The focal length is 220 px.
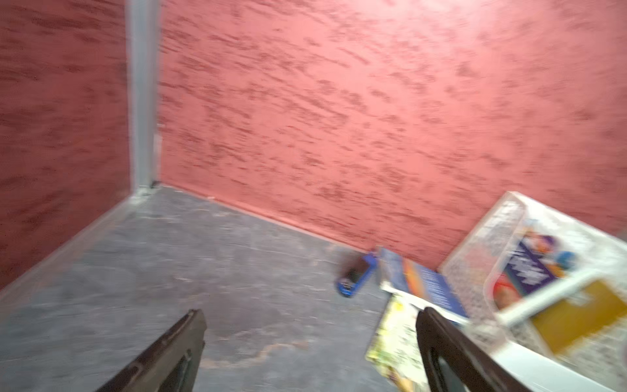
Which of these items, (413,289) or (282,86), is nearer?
(282,86)

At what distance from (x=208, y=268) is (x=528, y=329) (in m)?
0.642

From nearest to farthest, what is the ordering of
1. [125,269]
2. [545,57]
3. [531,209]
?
[125,269]
[545,57]
[531,209]

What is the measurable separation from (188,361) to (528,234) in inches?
26.07

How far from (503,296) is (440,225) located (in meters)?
0.185

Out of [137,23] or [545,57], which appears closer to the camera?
[137,23]

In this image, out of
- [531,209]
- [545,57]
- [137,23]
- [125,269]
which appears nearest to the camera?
[125,269]

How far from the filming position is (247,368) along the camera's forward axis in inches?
11.72

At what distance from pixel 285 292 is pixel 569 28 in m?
0.655

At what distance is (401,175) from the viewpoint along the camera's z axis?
1.696 ft

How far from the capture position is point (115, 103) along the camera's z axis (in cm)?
38.8

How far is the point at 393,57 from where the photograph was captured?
403mm

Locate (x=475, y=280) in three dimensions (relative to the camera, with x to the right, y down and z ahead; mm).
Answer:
(391, 192, 520)

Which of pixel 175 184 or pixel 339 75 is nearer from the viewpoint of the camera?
pixel 339 75

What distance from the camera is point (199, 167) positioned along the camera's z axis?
0.526 meters

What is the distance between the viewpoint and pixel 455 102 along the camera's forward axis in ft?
1.429

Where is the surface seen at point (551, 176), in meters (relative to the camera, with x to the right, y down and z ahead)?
(0.558, -0.039, 0.509)

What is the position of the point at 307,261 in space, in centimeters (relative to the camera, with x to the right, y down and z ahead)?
(-0.8, 14.0, 49.0)

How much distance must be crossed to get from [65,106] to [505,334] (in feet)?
2.629

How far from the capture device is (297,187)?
0.544 metres

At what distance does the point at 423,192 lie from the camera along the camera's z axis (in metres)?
0.538

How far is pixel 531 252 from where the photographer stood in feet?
1.516

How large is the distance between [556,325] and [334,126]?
0.552 meters
